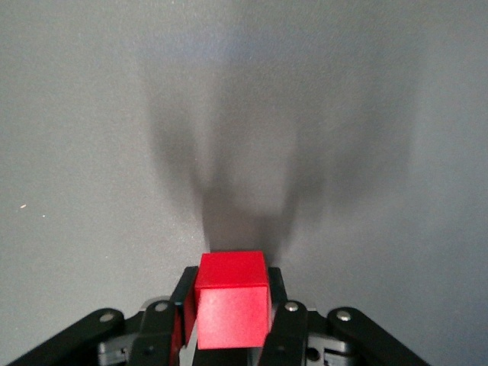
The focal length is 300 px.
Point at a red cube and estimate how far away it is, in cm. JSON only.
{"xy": [231, 299], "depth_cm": 13.4}
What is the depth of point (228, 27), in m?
0.145
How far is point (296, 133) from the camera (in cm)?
15.9
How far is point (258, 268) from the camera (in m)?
0.147
